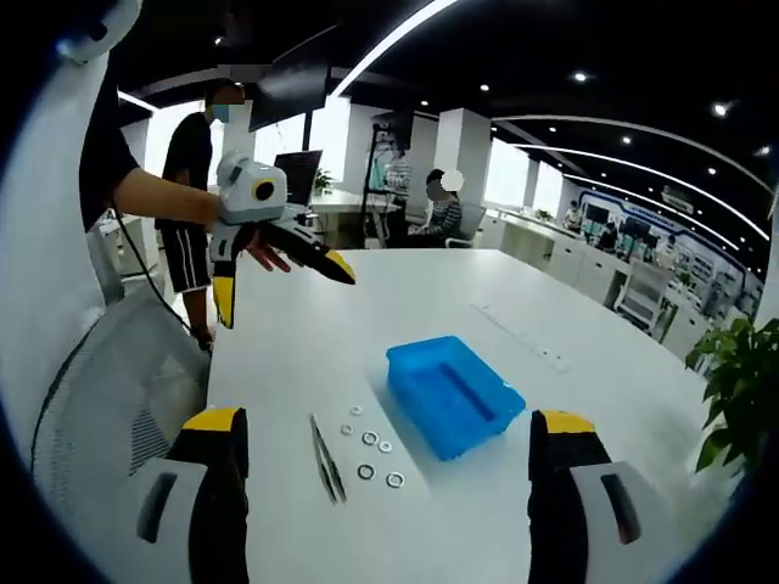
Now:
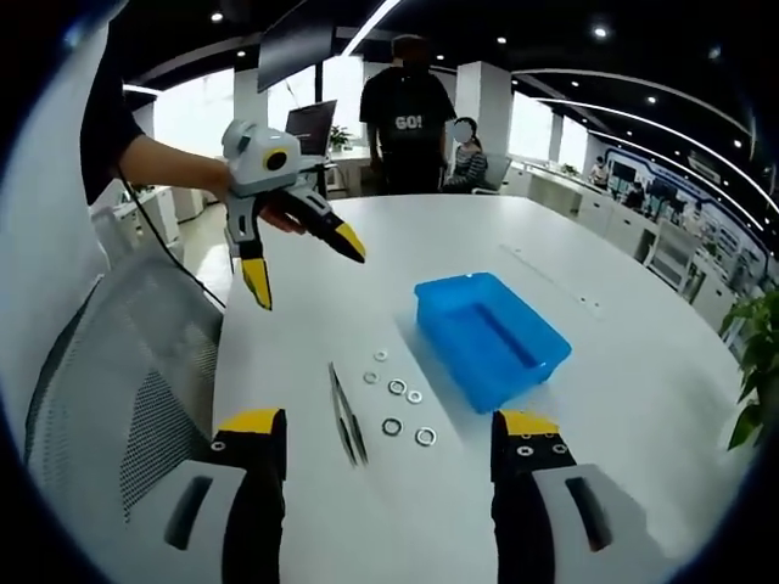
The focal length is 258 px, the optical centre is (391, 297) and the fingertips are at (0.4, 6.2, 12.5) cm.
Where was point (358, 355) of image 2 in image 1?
[335, 409]
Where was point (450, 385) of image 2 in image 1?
[417, 437]
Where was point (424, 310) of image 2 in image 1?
[394, 372]
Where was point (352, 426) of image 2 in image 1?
[332, 470]
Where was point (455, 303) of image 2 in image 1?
[423, 364]
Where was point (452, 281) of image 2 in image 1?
[420, 345]
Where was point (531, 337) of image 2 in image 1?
[490, 394]
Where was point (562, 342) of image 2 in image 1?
[518, 398]
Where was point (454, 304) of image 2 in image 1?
[421, 365]
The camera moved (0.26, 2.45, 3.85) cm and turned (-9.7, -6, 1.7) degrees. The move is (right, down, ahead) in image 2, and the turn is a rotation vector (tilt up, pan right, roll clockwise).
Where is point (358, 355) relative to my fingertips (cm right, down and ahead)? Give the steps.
Match in image 1: (335, 409)
Lens distortion: too large to triangulate
Estimated depth: about 28.6 cm
Right of the camera: about -3.7 cm
Down from the camera: about 6.6 cm
Offset = (right, down, depth) - fingertips = (-3.7, 6.6, 28.6) - (0.4, 6.2, 12.5) = (-4.1, 0.4, 16.1) cm
Is that point where the fingertips would close? no
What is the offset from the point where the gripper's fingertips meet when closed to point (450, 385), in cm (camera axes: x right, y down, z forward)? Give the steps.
Match in image 1: (417, 437)
Lens distortion: too large to triangulate
Estimated depth: about 25.5 cm
Right of the camera: about 6.3 cm
Down from the camera: about 9.2 cm
Offset = (right, down, depth) - fingertips = (6.3, 9.2, 25.5) - (0.4, 6.2, 12.5) = (5.9, 3.0, 13.0) cm
Is that point where the fingertips would close? no
